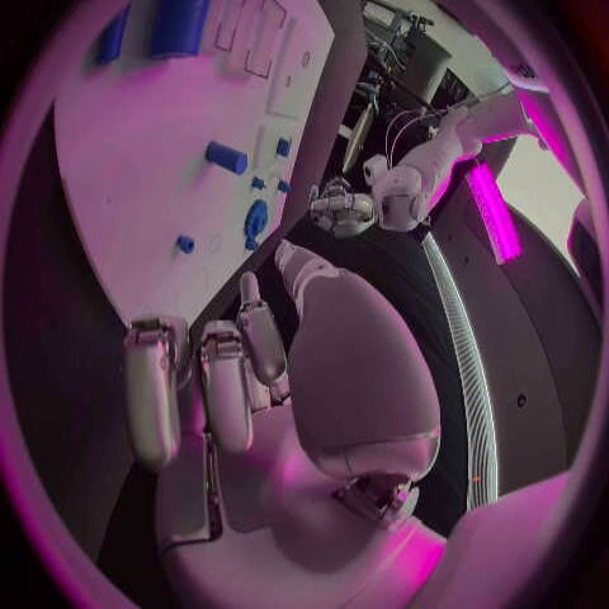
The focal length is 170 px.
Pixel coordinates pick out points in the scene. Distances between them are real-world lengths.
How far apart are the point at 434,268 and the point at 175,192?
2.921 meters

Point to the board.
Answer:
(127, 152)

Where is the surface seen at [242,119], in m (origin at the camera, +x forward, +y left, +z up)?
(0.136, 0.060, 0.158)

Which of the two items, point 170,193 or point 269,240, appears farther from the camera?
point 269,240

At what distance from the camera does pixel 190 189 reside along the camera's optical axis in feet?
0.397

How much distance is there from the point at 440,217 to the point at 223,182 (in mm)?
3477

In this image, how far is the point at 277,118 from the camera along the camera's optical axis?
0.624 feet

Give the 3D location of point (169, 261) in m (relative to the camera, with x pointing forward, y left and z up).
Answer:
(0.134, 0.125, 0.033)

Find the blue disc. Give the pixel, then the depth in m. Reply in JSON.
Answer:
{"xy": [256, 220], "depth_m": 0.280}

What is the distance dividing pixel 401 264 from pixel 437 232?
4.456ft

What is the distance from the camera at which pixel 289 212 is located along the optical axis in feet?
1.627

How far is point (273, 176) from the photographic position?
0.281 meters

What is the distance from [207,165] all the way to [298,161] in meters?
0.300

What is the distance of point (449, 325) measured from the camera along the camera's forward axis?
1512 mm

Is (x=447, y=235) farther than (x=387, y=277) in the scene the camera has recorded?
Yes

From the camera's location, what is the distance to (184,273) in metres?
0.167

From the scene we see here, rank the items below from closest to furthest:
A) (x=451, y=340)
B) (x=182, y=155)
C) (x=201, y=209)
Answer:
(x=182, y=155)
(x=201, y=209)
(x=451, y=340)

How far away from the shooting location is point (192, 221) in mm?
143

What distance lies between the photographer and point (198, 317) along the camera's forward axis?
0.815 feet
